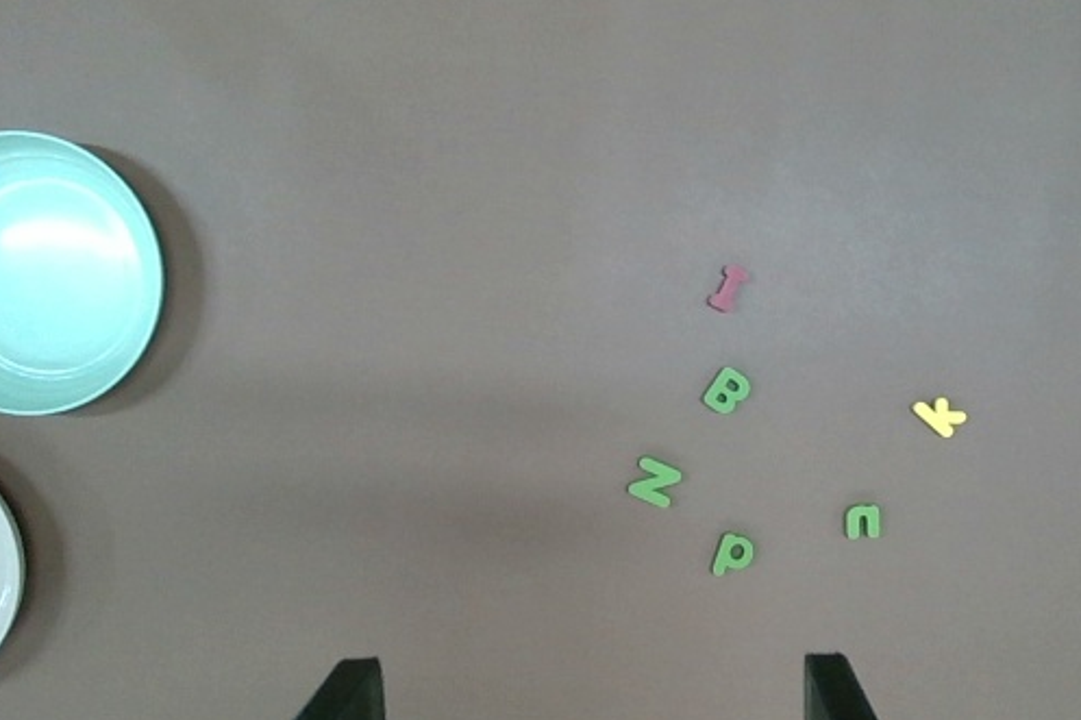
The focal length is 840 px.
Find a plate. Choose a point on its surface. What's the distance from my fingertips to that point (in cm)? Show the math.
Where the fingertips would meet: at (594, 677), depth ≈ 16.4 cm
Plate: at (53, 242), depth ≈ 60.2 cm
Forward = object depth - fingertip depth = 60.2 - 16.4 = 43.8 cm
Right of the fingertips ≈ -42.1 cm
Down from the fingertips ≈ -15.3 cm
Straight-line distance = sqrt(forward^2 + right^2 + down^2) = sqrt(43.8^2 + (-42.1)^2 + (-15.3)^2) = 62.6 cm
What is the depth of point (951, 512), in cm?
60.9
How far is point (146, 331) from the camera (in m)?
0.59
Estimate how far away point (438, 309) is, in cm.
60.6
